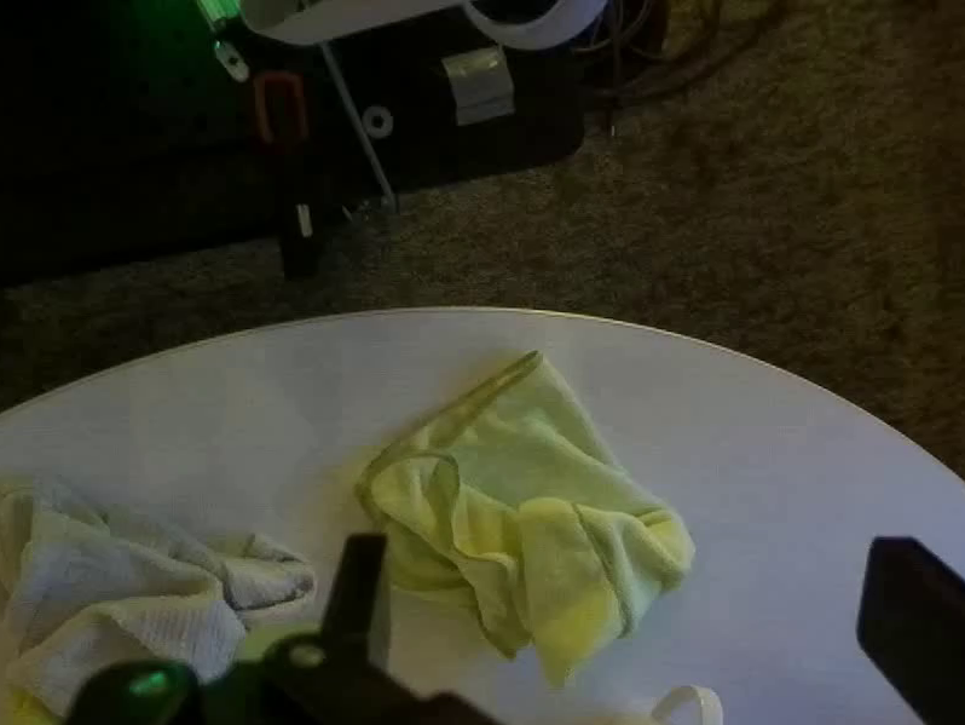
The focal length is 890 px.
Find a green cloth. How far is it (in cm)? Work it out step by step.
Position in the image: (531, 522)
Opposite edges: (424, 418), (610, 643)
Size in pixels = sqrt((610 - 424)**2 + (643 - 418)**2) = 292 px
True size ~ 19.3 cm
Depth = focal length * true size / size in pixels = 890 * 19.3 / 292 = 58.8 cm
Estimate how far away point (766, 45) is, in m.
1.406
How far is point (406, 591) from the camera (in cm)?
62.0
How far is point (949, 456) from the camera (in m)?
1.556
